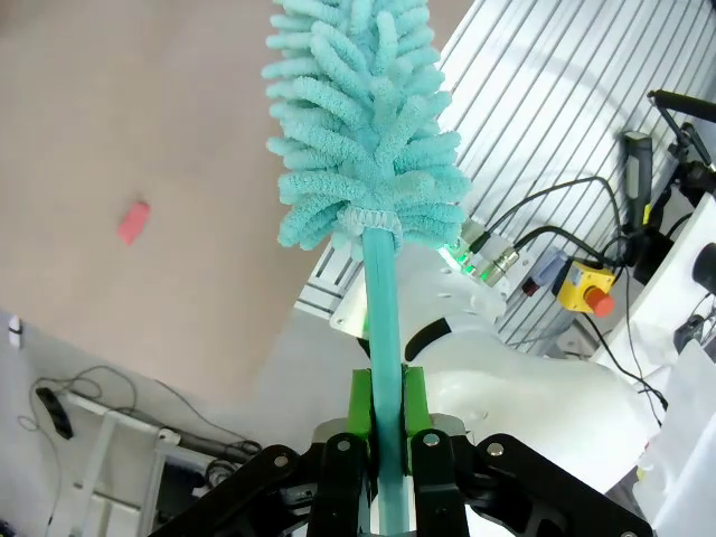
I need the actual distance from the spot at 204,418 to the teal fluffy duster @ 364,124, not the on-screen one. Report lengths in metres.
1.823 m

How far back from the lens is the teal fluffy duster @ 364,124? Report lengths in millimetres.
125 mm

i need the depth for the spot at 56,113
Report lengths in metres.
0.283 m

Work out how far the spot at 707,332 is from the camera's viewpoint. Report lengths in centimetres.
61.4 cm

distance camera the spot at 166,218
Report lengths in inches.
14.0 in

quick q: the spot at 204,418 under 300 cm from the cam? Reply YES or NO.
YES

